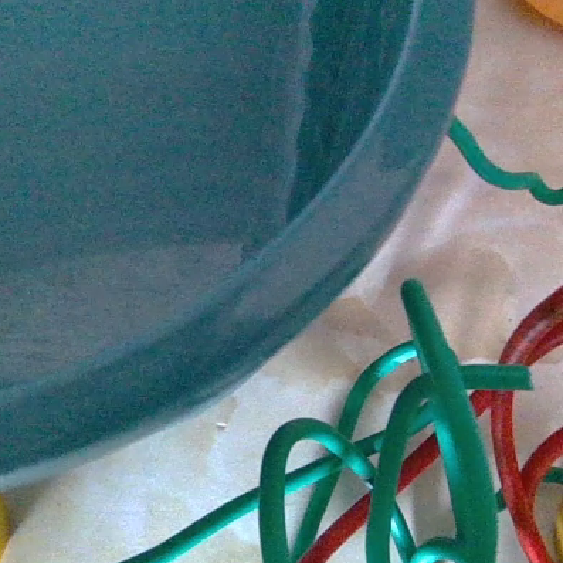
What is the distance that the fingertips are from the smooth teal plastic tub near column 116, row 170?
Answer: 7.4 cm
